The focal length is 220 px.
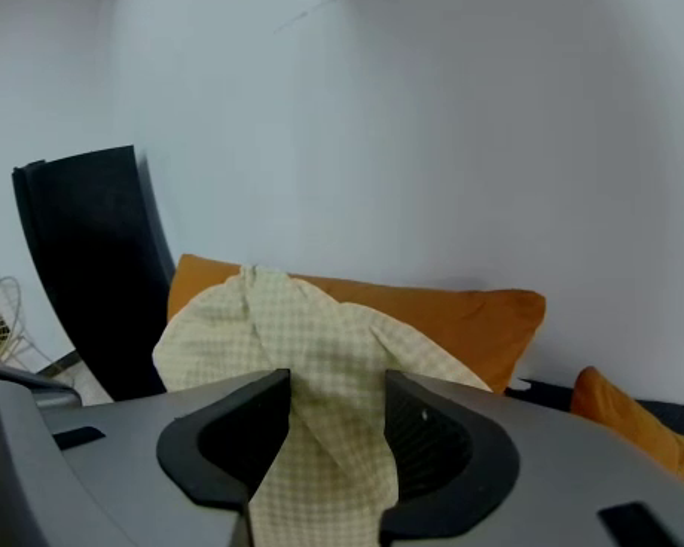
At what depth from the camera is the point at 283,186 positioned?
0.25 metres

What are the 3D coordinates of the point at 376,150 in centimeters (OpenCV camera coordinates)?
(3.0, -10.2, 17.2)

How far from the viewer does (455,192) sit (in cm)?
15.3

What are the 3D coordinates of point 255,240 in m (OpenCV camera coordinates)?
(-0.131, -0.050, 0.321)

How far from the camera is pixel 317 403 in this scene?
105mm

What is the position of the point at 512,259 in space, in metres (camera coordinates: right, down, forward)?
(0.128, -0.009, 0.147)

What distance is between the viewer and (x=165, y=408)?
0.184 feet

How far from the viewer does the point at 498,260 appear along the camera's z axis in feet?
0.50

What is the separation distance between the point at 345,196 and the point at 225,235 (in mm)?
269

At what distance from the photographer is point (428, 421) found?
2.83 inches

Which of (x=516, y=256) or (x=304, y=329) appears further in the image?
(x=516, y=256)

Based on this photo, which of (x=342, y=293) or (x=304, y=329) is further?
(x=342, y=293)

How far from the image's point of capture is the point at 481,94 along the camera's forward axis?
4.46 inches

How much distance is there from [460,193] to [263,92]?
0.784 ft

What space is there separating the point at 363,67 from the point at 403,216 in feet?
0.43

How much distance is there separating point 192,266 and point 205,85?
0.29 meters

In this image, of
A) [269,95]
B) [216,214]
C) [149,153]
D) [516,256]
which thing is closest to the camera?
[516,256]

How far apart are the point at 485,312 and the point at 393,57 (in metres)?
0.20

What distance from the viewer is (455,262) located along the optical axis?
0.571ft

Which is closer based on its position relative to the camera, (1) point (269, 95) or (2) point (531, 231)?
(2) point (531, 231)

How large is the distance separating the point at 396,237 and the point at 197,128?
1.281 ft

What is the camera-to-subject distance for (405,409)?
0.09 meters

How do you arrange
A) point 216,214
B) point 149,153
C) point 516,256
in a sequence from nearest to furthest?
1. point 516,256
2. point 216,214
3. point 149,153
